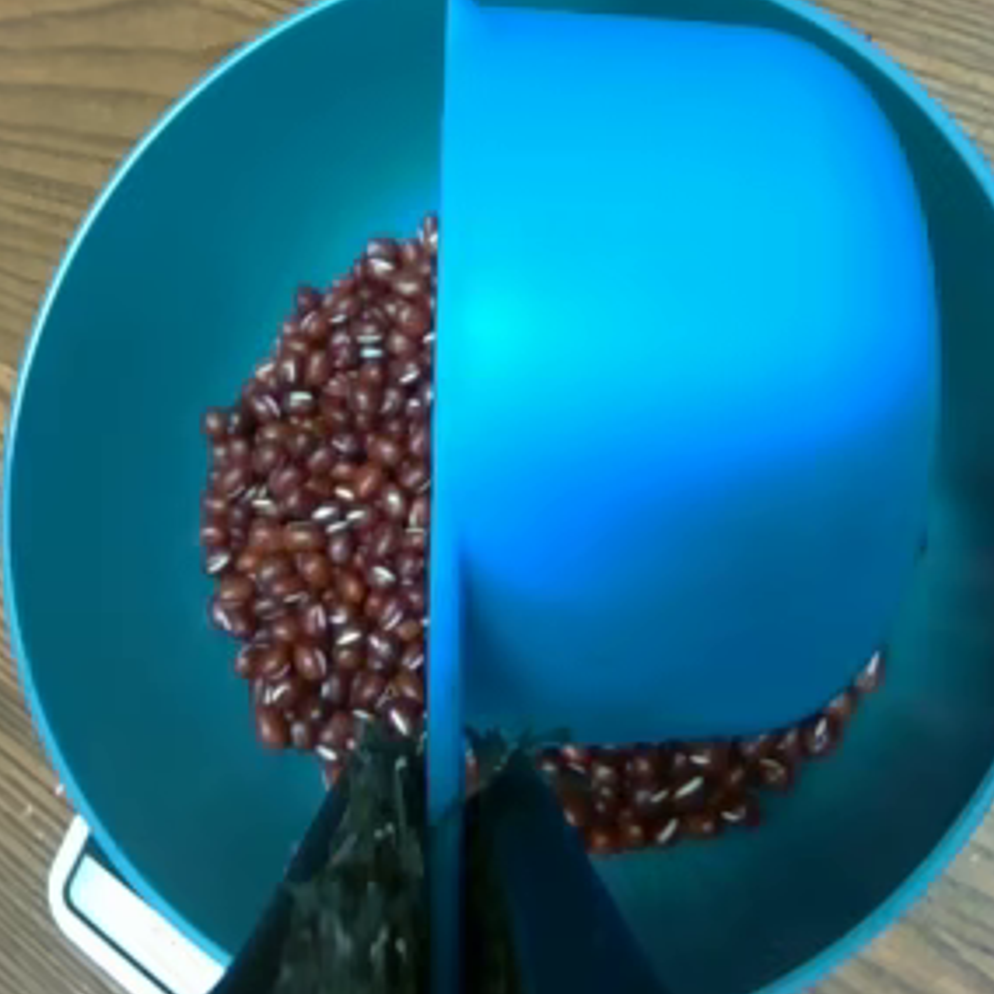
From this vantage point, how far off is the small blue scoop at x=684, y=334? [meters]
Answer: around 0.089m
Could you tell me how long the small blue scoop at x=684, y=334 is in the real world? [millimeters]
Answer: around 67mm
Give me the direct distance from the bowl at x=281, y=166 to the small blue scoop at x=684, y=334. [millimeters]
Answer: around 144mm
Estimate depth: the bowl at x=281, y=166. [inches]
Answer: around 8.6in
